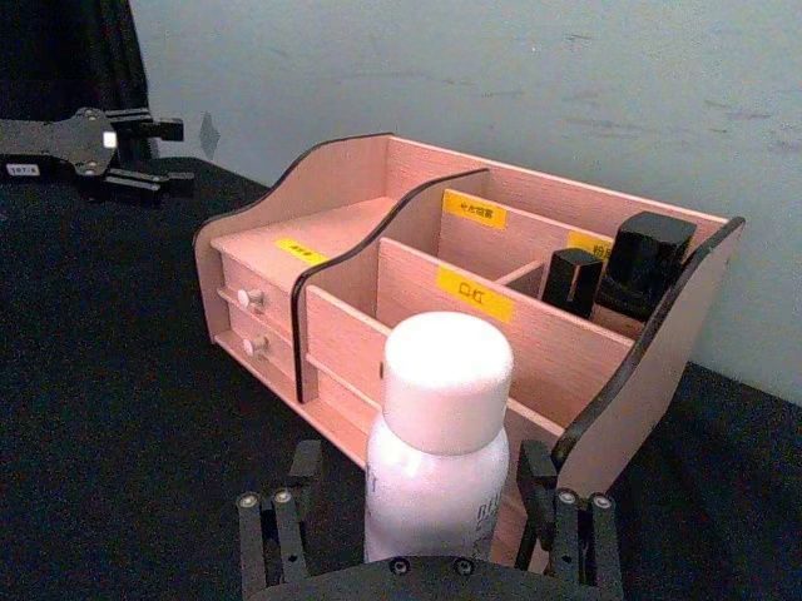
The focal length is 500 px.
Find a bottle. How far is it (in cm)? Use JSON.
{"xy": [439, 451], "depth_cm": 13.3}
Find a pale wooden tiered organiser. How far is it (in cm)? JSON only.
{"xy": [382, 272], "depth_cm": 31.3}
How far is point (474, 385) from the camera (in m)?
0.124
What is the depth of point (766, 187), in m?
0.329
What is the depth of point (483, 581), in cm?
10.0
